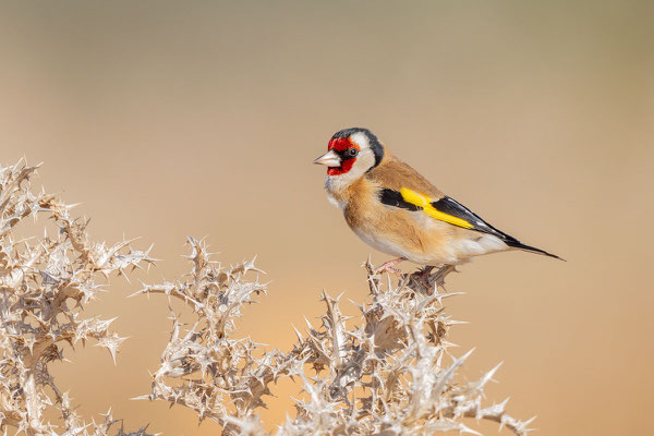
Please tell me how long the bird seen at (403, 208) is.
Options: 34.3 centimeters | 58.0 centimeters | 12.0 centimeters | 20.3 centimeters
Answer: 12.0 centimeters
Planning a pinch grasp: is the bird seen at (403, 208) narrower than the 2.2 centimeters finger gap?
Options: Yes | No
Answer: No
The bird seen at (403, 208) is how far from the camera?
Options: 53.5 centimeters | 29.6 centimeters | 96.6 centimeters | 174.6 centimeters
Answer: 53.5 centimeters
